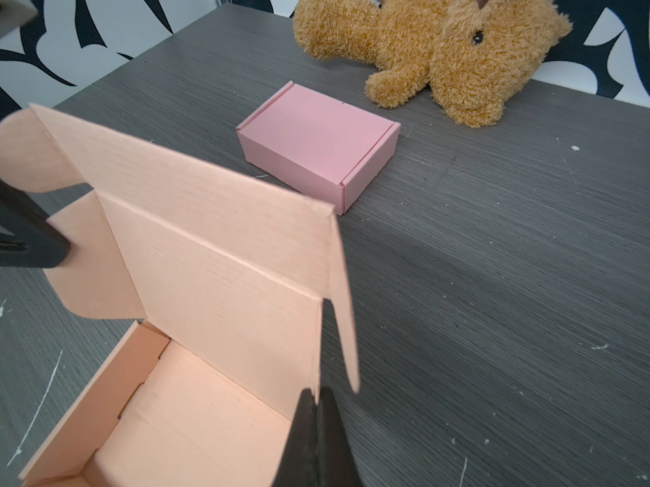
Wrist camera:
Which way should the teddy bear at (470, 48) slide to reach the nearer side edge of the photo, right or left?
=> right
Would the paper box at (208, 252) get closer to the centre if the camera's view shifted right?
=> no
